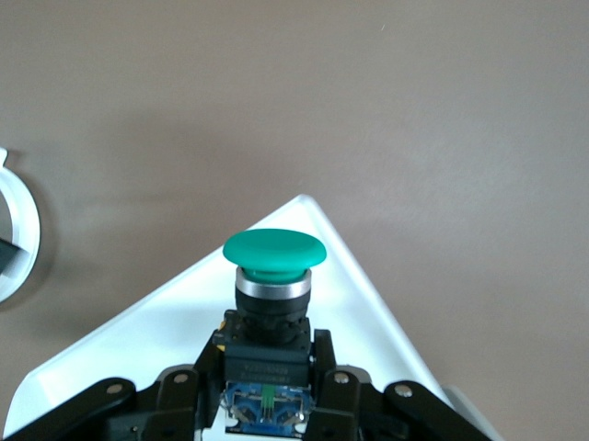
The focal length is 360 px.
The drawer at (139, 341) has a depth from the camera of 315 millimeters.
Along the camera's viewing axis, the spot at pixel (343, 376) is 117 millimeters out.
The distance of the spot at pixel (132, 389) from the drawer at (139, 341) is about 229 millimeters.
